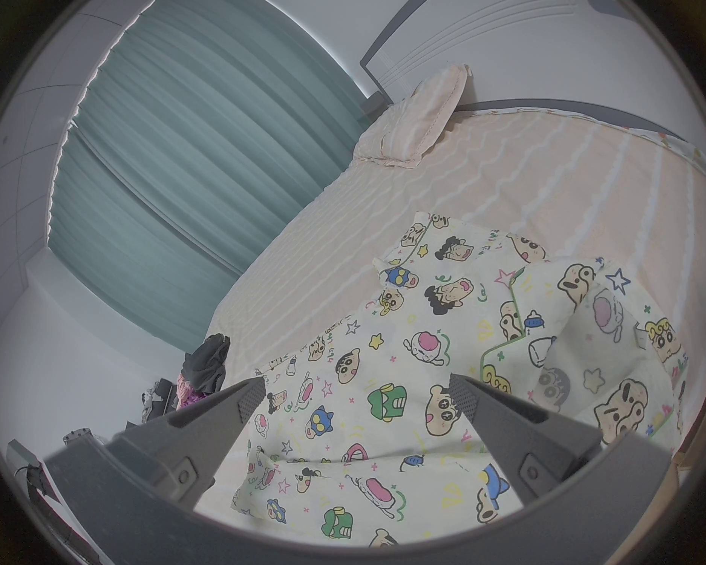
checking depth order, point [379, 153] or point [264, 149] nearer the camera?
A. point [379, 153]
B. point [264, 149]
A.
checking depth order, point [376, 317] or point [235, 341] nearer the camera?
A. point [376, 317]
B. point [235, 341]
A.
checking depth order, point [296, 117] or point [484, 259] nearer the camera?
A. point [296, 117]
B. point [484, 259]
B.
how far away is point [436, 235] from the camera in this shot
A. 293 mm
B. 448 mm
A.
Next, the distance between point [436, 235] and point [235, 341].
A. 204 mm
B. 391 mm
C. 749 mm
C.
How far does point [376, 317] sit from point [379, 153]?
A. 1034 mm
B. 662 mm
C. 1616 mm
B.
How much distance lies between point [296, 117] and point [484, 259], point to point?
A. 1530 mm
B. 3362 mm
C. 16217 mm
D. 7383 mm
A.
